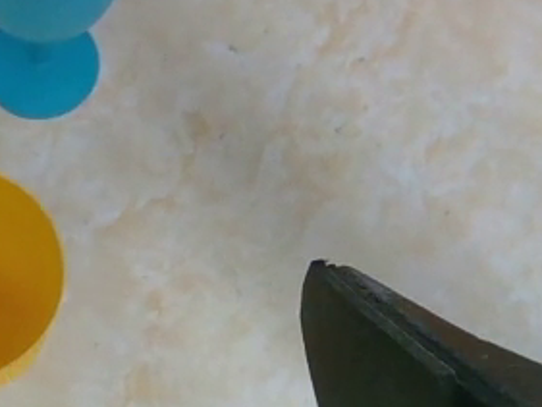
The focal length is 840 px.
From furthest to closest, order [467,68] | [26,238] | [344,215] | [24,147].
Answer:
[467,68] → [344,215] → [24,147] → [26,238]

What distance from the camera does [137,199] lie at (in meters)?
0.495

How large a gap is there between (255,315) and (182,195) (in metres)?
0.082

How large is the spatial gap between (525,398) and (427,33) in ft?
1.642

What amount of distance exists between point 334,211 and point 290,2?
0.140 metres

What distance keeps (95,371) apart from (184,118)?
0.532 ft

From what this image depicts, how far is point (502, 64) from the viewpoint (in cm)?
58.2

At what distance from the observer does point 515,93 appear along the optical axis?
1.897 feet

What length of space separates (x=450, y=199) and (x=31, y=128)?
0.849ft

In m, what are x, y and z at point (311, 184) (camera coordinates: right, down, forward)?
(0.022, -0.012, 0.526)

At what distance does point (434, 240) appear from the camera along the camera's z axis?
538 mm

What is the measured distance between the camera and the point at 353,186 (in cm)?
53.3

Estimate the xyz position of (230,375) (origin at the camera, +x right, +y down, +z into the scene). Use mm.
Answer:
(-25, 97, 484)

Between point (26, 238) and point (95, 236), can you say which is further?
point (95, 236)

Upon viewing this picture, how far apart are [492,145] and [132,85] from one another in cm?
22.8

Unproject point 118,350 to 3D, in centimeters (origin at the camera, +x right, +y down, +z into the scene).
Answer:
(-8.7, 8.3, 47.0)

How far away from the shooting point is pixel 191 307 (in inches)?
19.19

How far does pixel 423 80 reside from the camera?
1.852 feet

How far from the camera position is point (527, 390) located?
3.89 inches

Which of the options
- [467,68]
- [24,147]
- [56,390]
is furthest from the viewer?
[467,68]

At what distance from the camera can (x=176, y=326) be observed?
482mm

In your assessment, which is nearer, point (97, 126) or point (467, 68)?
point (97, 126)
